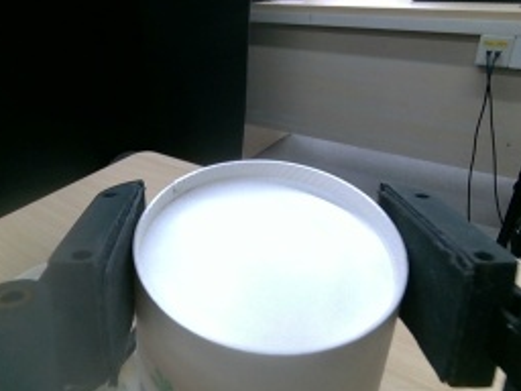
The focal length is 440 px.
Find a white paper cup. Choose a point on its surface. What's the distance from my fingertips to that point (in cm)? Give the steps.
Where the fingertips would meet: at (256, 212), depth ~ 11.2 cm
White paper cup: at (271, 259), depth ~ 8.4 cm
Forward = object depth - fingertip depth = 8.4 - 11.2 = -2.8 cm
Right of the fingertips ~ 0.1 cm
Down from the fingertips ~ 0.7 cm
Straight-line distance = sqrt(forward**2 + right**2 + down**2) = sqrt((-2.8)**2 + 0.1**2 + 0.7**2) = 2.9 cm
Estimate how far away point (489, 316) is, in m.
0.070
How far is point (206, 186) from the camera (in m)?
0.101
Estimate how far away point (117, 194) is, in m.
0.093
